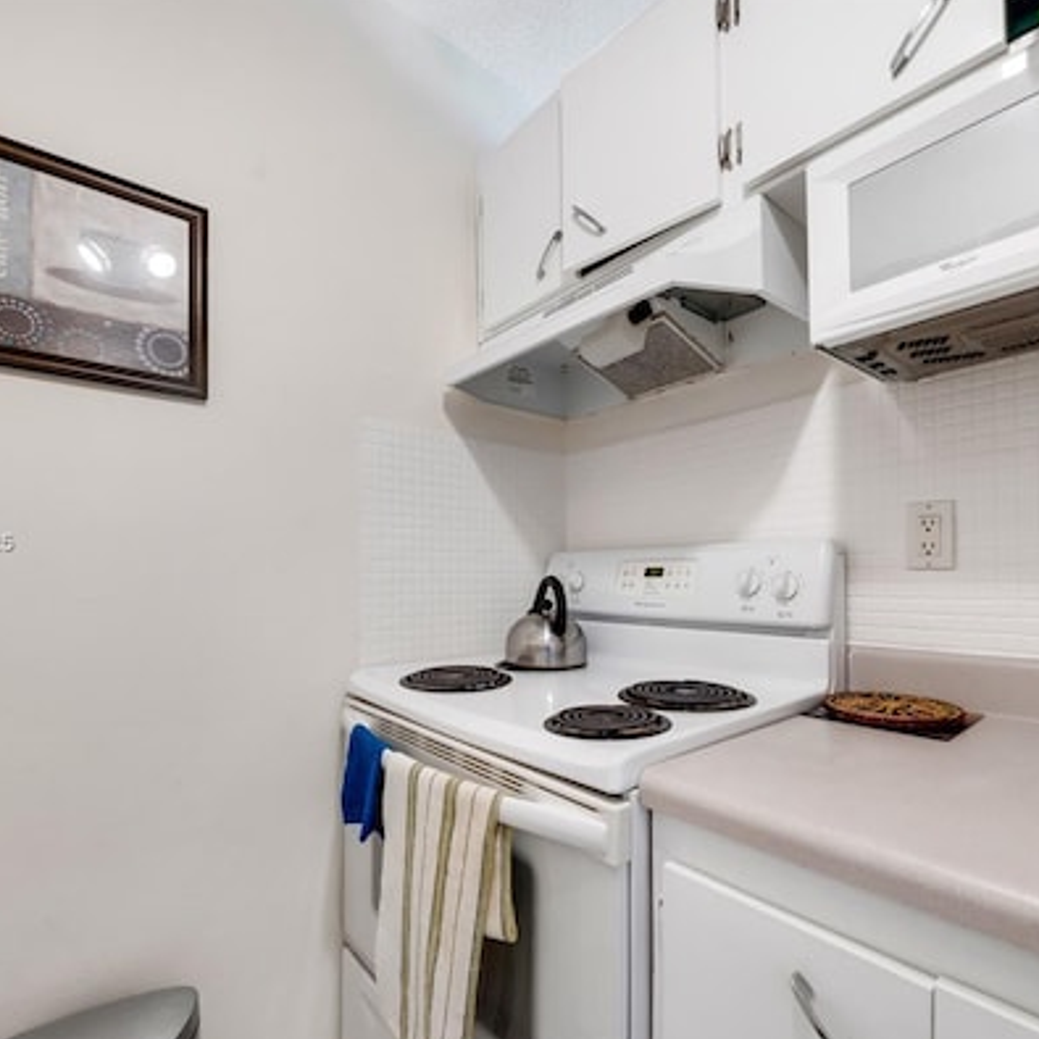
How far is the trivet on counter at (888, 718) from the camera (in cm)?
99.9
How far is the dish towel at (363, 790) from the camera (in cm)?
113.8
